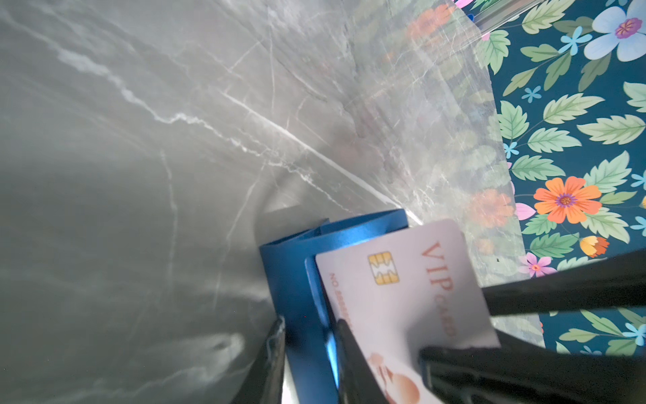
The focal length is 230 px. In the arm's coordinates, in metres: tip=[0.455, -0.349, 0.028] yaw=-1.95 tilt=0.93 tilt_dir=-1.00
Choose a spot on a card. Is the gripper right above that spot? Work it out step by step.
Card: pixel (402, 297)
Spot straight below the gripper: (314, 330)
Offset right in the image ≈ 0.008 m
Offset up in the image ≈ 0.016 m
Image right, in the arm's axes = (cos(yaw), sin(yaw)) = (cos(-1.95), sin(-1.95)) = (-0.370, -0.929)
Image up, in the arm's axes = (-sin(yaw), cos(yaw)) = (0.929, -0.370)
Move = offset right × image right + offset up × image up = 0.008 × (-0.370, -0.929) + 0.016 × (0.929, -0.370) = (0.012, -0.013) m
New position = tip + move = (0.455, -0.349) + (0.012, -0.013) = (0.467, -0.362) m
Length of the move = √(0.012² + (-0.013)²) = 0.018 m
Lined up (within 0.02 m)? 0.018 < 0.02, so yes
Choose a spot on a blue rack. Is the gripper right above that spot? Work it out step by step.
Blue rack: pixel (290, 279)
Spot straight below the gripper: (314, 330)
Offset right in the image ≈ -0.017 m
Offset up in the image ≈ 0.020 m
Image right, in the arm's axes = (cos(yaw), sin(yaw)) = (cos(-1.95), sin(-1.95)) = (-0.370, -0.929)
Image up, in the arm's axes = (-sin(yaw), cos(yaw)) = (0.929, -0.370)
Move = offset right × image right + offset up × image up = -0.017 × (-0.370, -0.929) + 0.020 × (0.929, -0.370) = (0.025, 0.008) m
New position = tip + move = (0.455, -0.349) + (0.025, 0.008) = (0.480, -0.341) m
Length of the move = √(0.025² + 0.008²) = 0.026 m
Lined up (within 0.02 m)? 0.026 ≥ 0.02, so no
